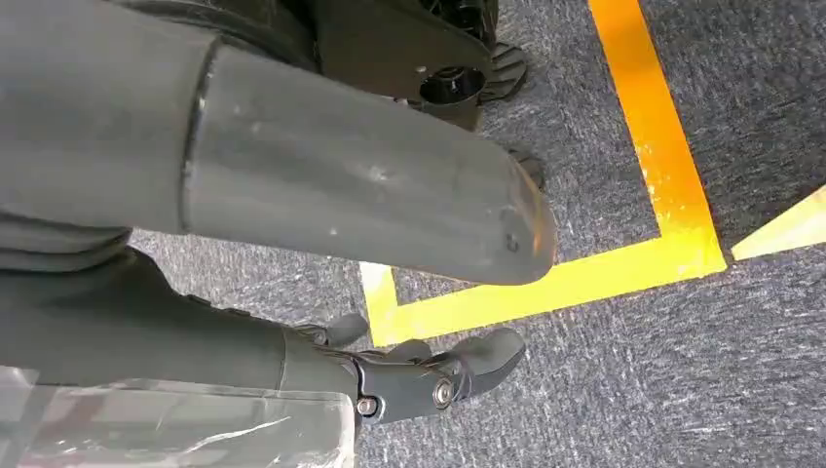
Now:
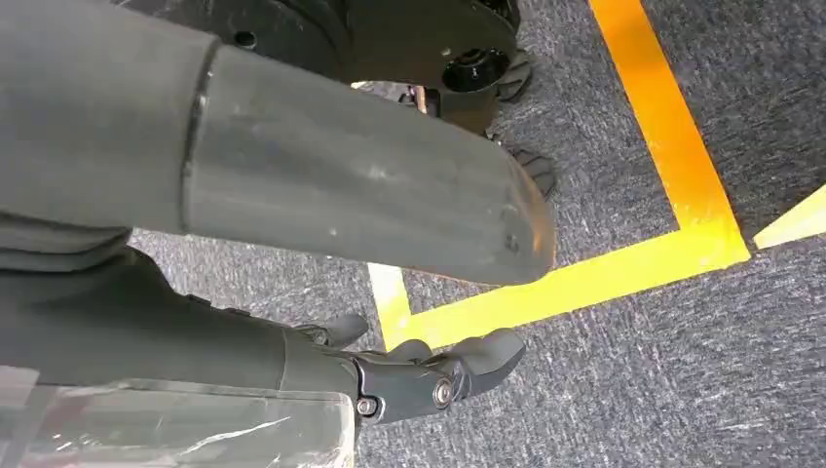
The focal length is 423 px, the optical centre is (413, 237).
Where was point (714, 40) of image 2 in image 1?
[709, 48]
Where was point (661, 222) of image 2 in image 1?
[644, 229]
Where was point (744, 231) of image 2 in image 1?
[723, 242]
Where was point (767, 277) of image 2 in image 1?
[741, 288]
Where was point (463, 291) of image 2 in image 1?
[448, 285]
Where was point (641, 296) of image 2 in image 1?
[619, 300]
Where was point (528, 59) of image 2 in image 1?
[523, 58]
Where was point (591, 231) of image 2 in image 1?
[576, 234]
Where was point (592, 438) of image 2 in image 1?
[564, 433]
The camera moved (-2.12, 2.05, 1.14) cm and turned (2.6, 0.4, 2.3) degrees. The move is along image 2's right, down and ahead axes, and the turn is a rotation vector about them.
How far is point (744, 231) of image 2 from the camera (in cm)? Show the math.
In image 1: (723, 242)
Lens distortion: small
Without the rotation = (723, 242) rotated by (-2.6, -0.4, -2.3) degrees = (719, 249)
Disparity in x = 719 - 744 = -25 px
Pixels from centre = 719 - 413 = 306 px
Depth = (focal length * move right - pixels from centre * move ahead) / disparity = (423 * (-2.12) - 306 * 1.14) / (-25) = (-896.76 - 348.84) / (-25) = -1245.6 / (-25) = 49.8 cm
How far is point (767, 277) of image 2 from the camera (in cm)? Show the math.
In image 1: (741, 288)
Lens distortion: small
Without the rotation = (741, 288) rotated by (-2.6, -0.4, -2.3) degrees = (740, 294)
Disparity in x = 740 - 767 = -27 px
Pixels from centre = 740 - 413 = 327 px
Depth = (focal length * move right - pixels from centre * move ahead) / disparity = (423 * (-2.12) - 327 * 1.14) / (-27) = (-896.76 - 372.78) / (-27) = -1269.54 / (-27) = 47.0 cm
